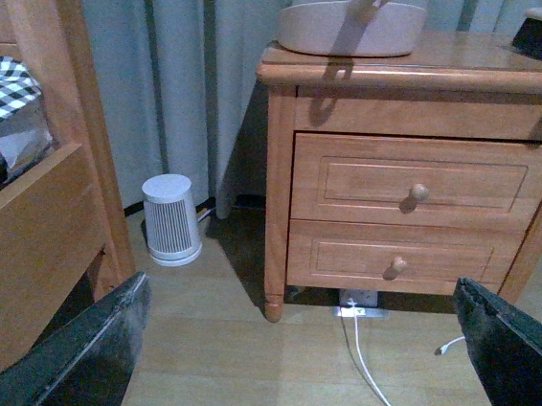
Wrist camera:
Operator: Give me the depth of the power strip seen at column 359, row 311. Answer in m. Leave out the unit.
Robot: 0.75
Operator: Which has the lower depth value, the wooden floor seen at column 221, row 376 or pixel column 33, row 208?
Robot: pixel column 33, row 208
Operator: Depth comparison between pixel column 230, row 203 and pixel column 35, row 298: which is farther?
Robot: pixel column 230, row 203
